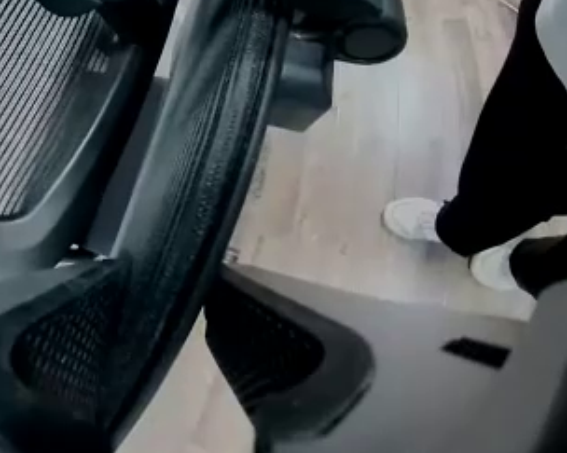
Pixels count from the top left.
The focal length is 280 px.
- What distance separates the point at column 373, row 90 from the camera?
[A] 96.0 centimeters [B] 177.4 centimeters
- A
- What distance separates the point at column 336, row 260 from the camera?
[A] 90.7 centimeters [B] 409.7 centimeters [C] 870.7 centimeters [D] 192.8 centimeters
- A
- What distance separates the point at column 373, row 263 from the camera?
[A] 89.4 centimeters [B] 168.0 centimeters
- A
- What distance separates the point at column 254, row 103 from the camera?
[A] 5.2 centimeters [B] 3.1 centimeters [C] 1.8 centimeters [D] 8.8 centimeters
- D
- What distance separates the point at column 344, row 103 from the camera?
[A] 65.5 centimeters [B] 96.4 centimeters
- B
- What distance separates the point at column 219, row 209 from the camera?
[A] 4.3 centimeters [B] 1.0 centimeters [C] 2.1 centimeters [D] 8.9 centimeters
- D
